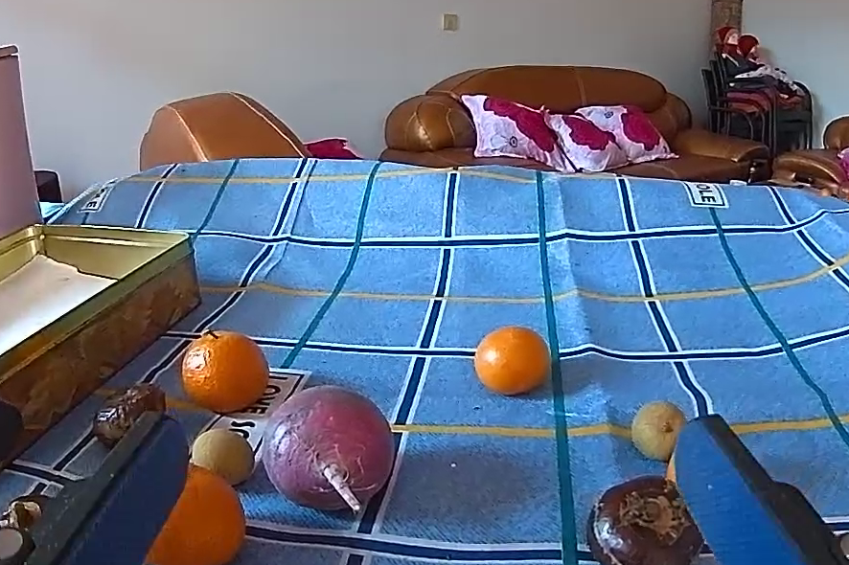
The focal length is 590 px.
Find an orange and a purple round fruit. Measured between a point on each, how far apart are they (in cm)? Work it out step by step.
Orange: pixel (222, 365), depth ≈ 27.7 cm
Purple round fruit: pixel (329, 451), depth ≈ 20.5 cm
Offset across the image ≈ 6.8 cm
Depth offset = 27.7 − 20.5 = 7.2 cm
Distance = √(offset across the image² + depth offset²) = √(6.8² + 7.2²) = 9.9 cm
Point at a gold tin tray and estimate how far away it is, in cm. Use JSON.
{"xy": [57, 365], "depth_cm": 27.1}
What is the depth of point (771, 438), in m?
0.248
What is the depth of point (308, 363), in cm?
33.8
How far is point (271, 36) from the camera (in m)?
2.552
